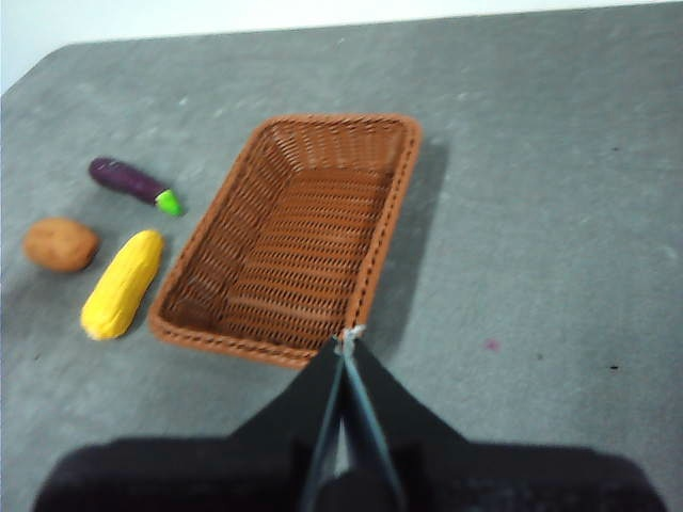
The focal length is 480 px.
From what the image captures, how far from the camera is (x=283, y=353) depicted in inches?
14.27

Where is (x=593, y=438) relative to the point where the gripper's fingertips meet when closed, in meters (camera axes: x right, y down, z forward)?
(0.173, 0.105, 0.209)

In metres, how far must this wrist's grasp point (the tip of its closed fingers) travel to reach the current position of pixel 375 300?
0.31

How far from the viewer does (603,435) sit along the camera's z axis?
342 millimetres

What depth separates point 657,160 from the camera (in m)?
0.47

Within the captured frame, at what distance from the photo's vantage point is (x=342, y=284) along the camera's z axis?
1.479 ft

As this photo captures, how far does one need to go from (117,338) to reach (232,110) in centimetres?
35.9

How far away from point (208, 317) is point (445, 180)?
0.28 m

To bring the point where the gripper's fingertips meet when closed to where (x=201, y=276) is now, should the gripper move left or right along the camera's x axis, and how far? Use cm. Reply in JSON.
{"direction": "left", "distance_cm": 14.1}

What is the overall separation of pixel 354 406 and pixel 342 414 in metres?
0.01

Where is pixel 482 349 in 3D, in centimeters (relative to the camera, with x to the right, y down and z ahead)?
(10.9, 7.8, 39.7)

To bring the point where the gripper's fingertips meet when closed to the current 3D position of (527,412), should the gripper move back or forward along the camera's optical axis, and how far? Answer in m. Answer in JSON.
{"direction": "forward", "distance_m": 0.228}

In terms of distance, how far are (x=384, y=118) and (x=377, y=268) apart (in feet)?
0.61

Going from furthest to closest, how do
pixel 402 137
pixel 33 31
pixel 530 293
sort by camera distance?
1. pixel 33 31
2. pixel 402 137
3. pixel 530 293

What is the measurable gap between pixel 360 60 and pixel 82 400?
0.55 m

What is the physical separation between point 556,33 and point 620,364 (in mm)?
459

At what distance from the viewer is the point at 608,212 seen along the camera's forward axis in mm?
450

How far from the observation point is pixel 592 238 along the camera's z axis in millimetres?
437

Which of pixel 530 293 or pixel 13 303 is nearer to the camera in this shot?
pixel 530 293

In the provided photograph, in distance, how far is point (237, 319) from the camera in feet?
1.51

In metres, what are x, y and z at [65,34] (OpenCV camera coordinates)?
(-0.561, -0.434, 0.950)

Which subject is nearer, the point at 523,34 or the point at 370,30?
the point at 523,34

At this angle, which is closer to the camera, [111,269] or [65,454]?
[65,454]

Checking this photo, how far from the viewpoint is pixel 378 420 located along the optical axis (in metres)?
0.09

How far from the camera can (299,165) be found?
1.863 feet

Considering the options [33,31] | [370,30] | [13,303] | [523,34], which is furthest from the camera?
[33,31]

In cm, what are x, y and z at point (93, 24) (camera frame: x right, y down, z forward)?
(-48.5, -43.6, 91.1)
